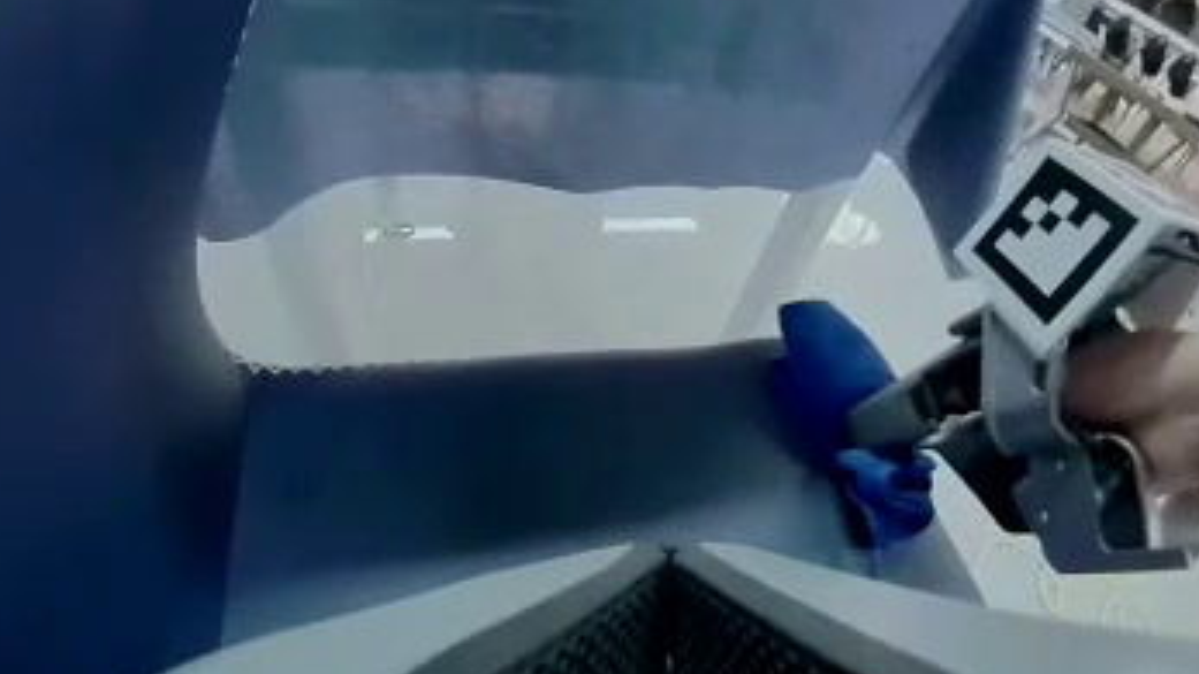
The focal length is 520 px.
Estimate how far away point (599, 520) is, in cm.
24.3
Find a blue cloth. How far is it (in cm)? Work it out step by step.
Location: (827, 368)
Edge pixels: (794, 301), (903, 541)
Size in the image = √((903 − 794)² + (541 − 301)²) = 264 px
Physical size ≈ 15.5 cm
Distance from the camera = focal length × physical size ÷ size in the image = 520 × 15.5 ÷ 264 = 30.5 cm
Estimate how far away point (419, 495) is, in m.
0.23
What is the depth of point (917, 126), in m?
0.46
